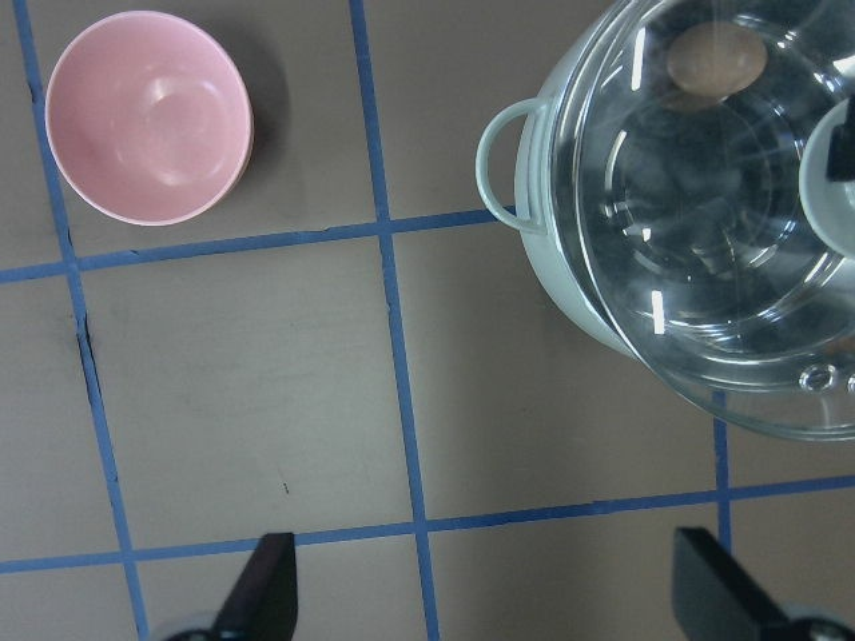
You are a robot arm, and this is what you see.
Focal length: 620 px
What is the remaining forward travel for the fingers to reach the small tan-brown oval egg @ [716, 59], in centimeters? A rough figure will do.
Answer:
roughly 22 cm
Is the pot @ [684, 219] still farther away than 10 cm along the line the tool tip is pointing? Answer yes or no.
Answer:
yes
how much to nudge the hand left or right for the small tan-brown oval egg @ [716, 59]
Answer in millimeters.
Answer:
156 mm to the right
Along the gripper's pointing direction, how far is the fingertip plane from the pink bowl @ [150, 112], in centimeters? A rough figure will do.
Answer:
roughly 30 cm
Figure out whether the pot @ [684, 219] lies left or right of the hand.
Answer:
right
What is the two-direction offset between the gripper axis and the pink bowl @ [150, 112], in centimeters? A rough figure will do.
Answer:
21 cm to the left, 18 cm up
